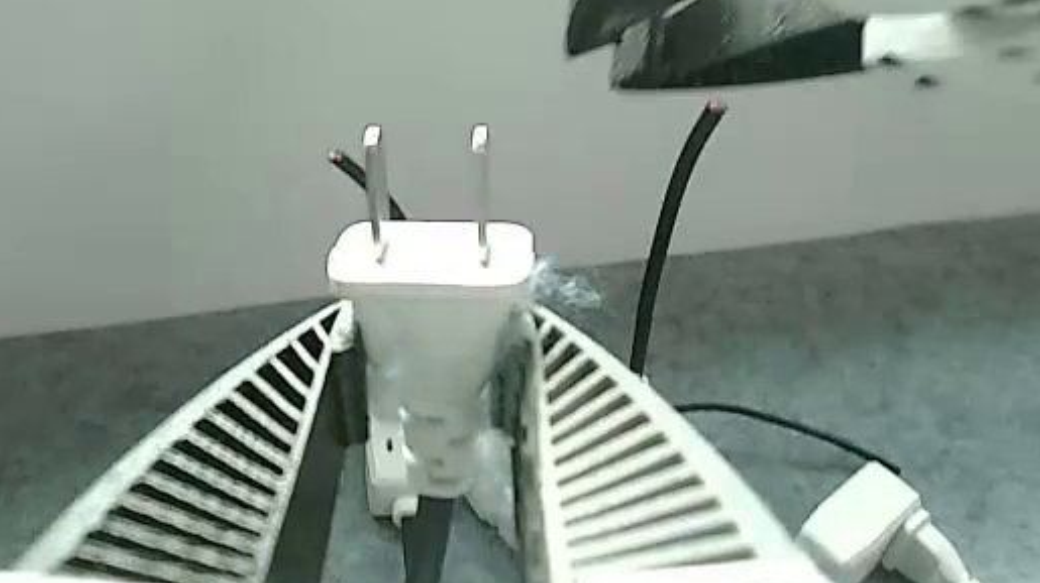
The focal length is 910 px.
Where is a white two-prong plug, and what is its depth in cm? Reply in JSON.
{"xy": [437, 289], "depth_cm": 11.9}
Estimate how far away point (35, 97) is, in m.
0.390
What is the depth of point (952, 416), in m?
0.403
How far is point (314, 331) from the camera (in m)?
0.124
